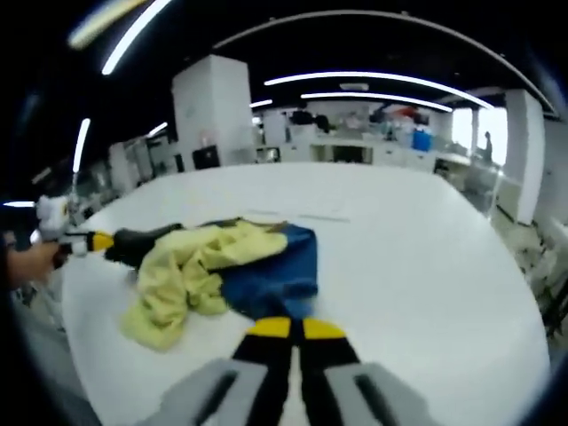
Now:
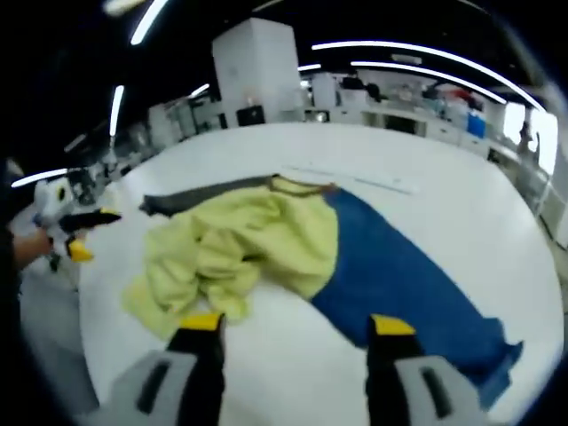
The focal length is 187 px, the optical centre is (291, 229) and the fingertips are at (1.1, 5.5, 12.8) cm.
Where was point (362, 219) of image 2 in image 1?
[305, 246]
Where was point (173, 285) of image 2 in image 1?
[169, 306]
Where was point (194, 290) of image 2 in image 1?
[185, 308]
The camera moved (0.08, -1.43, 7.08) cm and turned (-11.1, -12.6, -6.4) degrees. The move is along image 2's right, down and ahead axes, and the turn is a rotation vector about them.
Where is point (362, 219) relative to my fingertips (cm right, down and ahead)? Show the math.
In image 1: (305, 246)
Lens distortion: too large to triangulate
Depth ≈ 23.8 cm
Right of the camera ≈ 9.5 cm
Down from the camera ≈ -1.4 cm
From the fingertips = (right, down, depth) - fingertips = (9.5, -1.4, 23.8) - (1.1, 5.5, 12.8) = (8.4, -6.9, 11.0) cm
Between the fingers? no
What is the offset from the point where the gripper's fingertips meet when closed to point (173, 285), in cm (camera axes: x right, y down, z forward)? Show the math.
In image 1: (169, 306)
Lens distortion: too large to triangulate
Depth ≈ 15.2 cm
Right of the camera ≈ -11.6 cm
Down from the camera ≈ 5.5 cm
From the fingertips = (right, down, depth) - fingertips = (-11.6, 5.5, 15.2) - (1.1, 5.5, 12.8) = (-12.7, 0.0, 2.4) cm
Between the fingers? no
